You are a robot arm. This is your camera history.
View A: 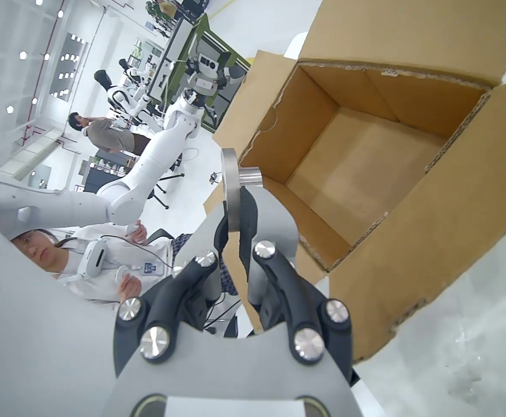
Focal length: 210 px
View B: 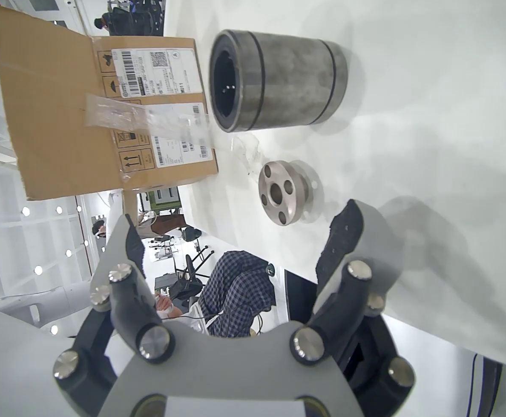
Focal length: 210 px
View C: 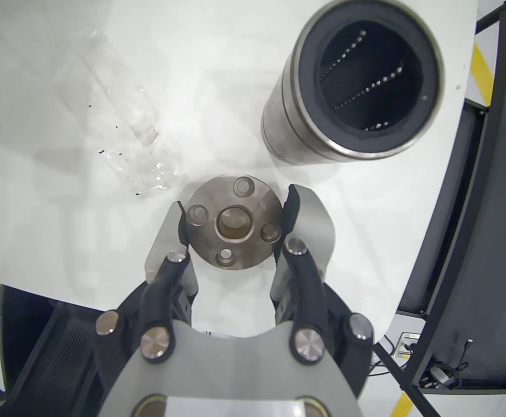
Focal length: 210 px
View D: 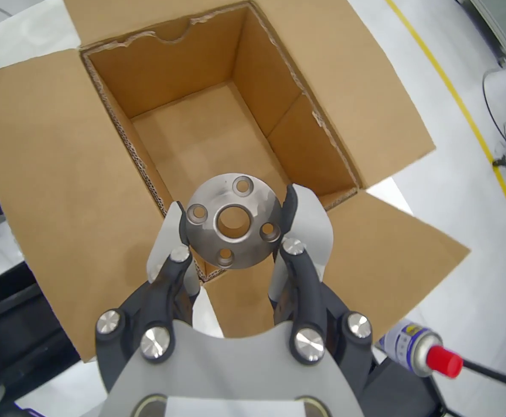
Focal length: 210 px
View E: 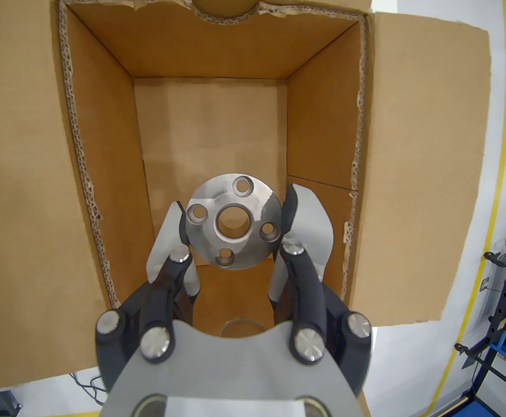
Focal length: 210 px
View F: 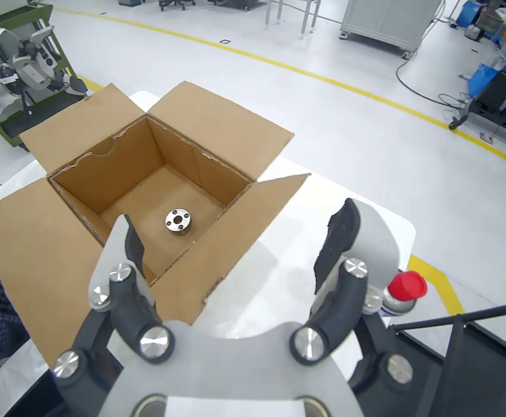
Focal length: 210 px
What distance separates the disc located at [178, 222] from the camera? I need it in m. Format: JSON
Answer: {"estimate_m": 0.454}
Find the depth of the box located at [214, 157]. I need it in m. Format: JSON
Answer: {"estimate_m": 0.375}
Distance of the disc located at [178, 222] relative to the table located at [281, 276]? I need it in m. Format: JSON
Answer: {"estimate_m": 0.258}
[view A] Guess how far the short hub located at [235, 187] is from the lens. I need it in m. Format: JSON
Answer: {"estimate_m": 0.118}
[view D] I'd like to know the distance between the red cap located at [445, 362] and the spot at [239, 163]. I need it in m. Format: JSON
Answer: {"estimate_m": 0.421}
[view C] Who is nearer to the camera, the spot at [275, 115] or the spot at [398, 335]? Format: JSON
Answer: {"estimate": "spot at [275, 115]"}
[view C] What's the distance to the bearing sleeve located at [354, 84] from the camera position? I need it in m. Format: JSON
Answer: {"estimate_m": 0.088}
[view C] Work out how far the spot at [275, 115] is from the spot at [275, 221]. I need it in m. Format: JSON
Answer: {"estimate_m": 0.054}
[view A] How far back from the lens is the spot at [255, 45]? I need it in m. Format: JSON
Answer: {"estimate_m": 2.465}
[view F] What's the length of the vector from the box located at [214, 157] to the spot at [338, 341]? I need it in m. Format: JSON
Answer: {"estimate_m": 0.355}
